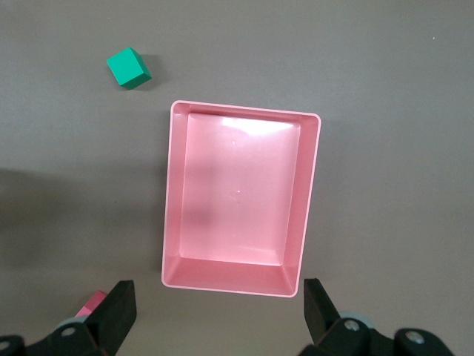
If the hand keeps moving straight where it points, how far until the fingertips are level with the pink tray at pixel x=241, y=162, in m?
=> 0.418 m
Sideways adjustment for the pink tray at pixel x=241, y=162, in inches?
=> right: 0.7 in
